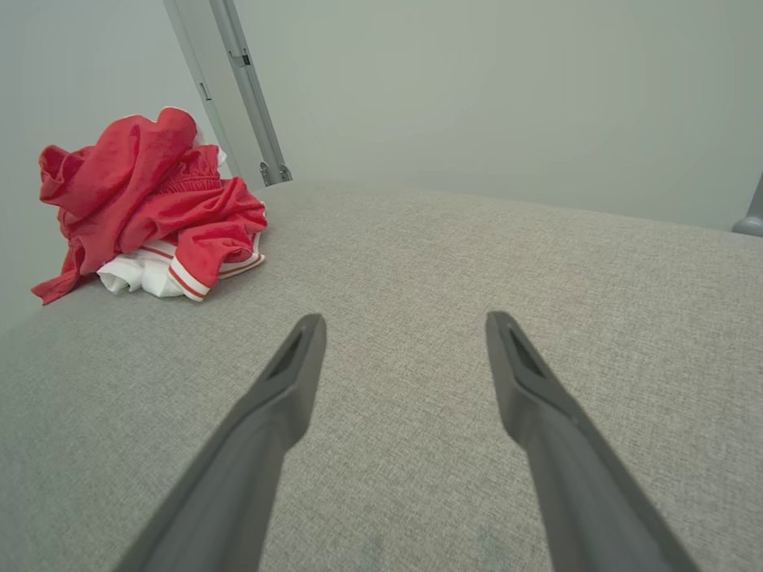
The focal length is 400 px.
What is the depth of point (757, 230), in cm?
54.6
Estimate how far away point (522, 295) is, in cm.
27.5
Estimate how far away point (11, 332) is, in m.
0.38
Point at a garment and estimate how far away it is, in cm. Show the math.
Position in the image: (147, 205)
Edge pixels: (146, 117), (150, 293)
Apparent size = sqrt((150 - 146)**2 + (293 - 117)**2) = 176 px
Real size ~ 16.2 cm
Depth = focal length * real size / apparent size = 400 * 16.2 / 176 = 36.8 cm
